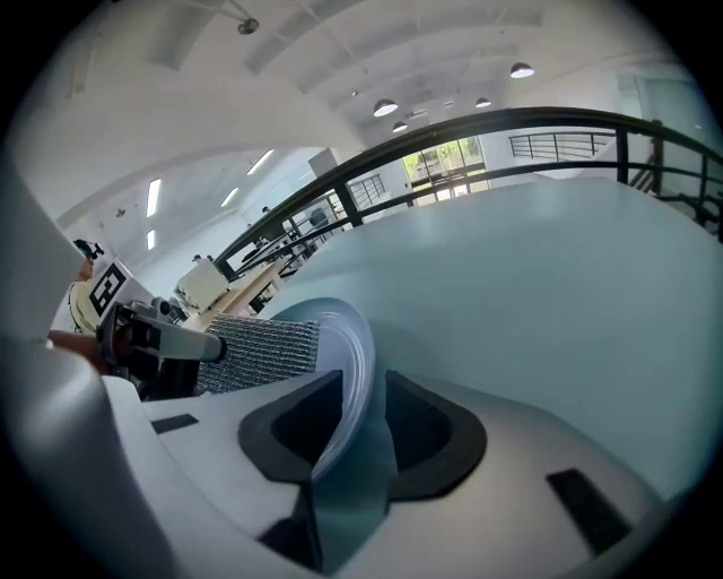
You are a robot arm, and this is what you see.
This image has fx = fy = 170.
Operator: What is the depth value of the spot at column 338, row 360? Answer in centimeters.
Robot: 16.1
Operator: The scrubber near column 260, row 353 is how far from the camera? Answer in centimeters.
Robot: 14.0
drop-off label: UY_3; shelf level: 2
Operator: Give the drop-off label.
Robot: UY_3
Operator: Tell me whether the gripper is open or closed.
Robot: The gripper is mostly closed, with its fingers on either side of an object.
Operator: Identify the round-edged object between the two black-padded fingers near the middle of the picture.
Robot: It is a pale, shiny plate.
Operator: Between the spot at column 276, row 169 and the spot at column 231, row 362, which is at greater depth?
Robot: spot at column 276, row 169
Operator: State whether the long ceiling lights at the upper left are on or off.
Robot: The long ceiling lights are on.
